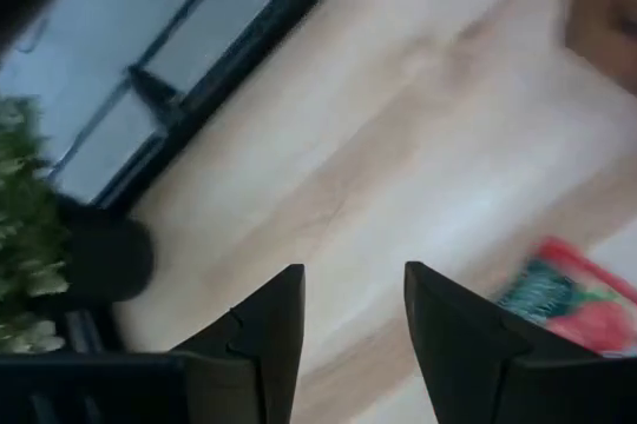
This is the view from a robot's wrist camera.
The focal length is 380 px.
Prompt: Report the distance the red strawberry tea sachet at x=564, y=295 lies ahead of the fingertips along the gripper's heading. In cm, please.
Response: 5.6 cm

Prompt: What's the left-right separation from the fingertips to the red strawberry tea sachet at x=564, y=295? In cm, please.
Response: 10.1 cm right

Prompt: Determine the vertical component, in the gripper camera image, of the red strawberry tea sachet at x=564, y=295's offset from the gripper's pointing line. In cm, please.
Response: 3.9 cm down

